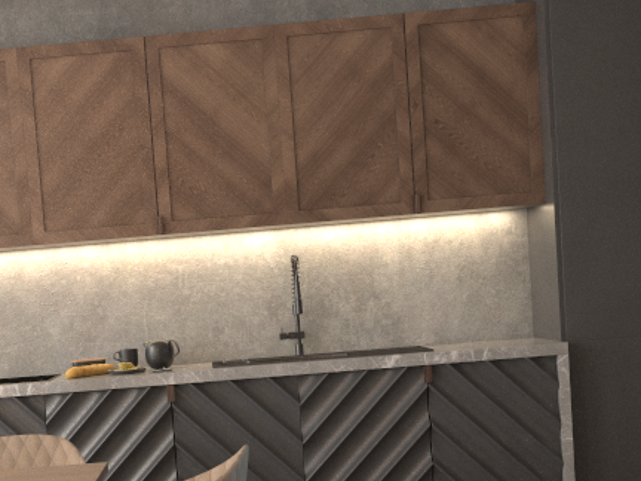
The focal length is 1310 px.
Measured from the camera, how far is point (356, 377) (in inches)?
222

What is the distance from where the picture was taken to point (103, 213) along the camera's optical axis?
5815 millimetres

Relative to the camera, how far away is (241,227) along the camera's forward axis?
19.2 ft

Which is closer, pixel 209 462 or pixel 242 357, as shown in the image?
pixel 209 462

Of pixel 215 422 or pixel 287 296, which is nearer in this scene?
pixel 215 422

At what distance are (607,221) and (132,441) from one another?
2233 millimetres

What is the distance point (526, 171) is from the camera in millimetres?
5971

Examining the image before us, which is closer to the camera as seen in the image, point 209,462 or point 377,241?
point 209,462

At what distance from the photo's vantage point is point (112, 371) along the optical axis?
5704mm

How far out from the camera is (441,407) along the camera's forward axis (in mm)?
5682

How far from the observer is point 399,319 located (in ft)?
20.5

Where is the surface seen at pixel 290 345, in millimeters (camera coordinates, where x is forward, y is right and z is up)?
(6202, -141, -491)

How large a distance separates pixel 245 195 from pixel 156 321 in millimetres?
776

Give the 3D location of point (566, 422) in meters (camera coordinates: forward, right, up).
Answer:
(5.69, 1.04, -0.78)

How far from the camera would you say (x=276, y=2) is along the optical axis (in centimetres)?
626

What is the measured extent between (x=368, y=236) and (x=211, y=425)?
124 centimetres

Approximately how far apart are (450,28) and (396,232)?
3.08ft

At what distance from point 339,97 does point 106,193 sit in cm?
110

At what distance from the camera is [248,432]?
18.3 ft

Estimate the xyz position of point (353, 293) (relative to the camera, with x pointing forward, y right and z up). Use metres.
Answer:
(6.24, 0.15, -0.25)

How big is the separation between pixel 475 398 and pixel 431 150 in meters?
1.11
